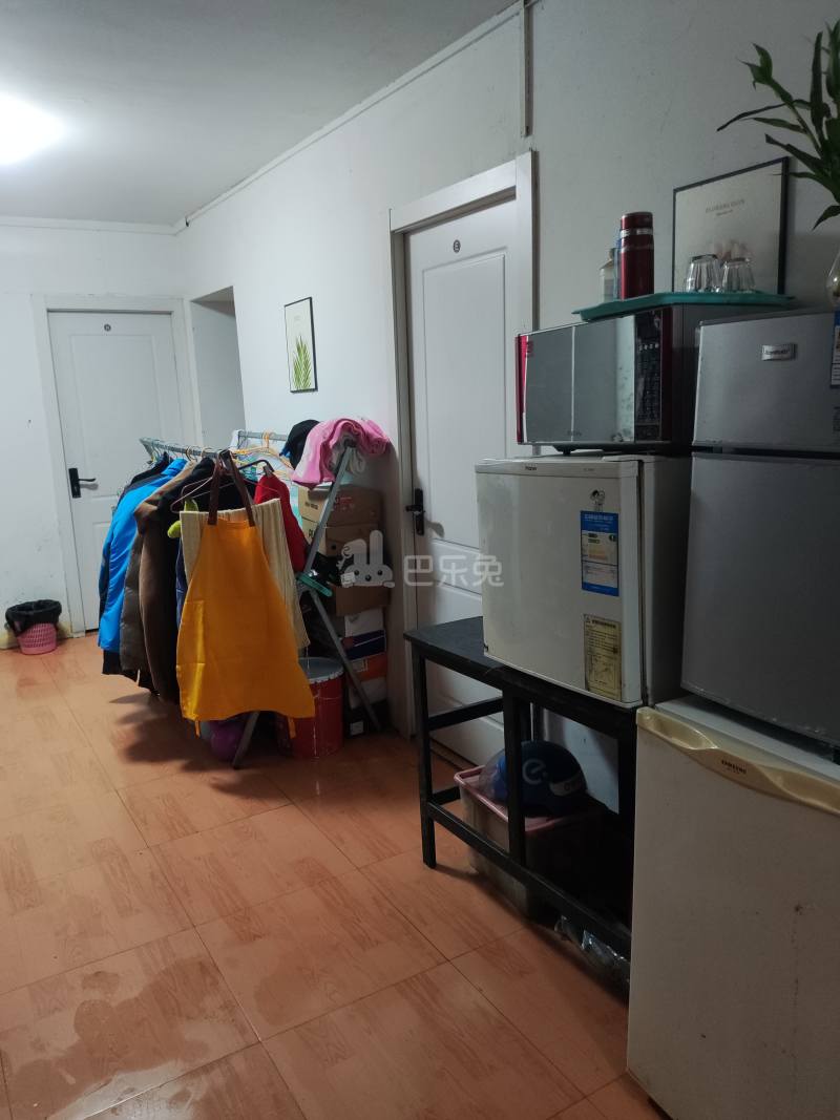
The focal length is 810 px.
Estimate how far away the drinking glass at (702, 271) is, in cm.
162.0
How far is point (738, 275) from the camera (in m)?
1.63
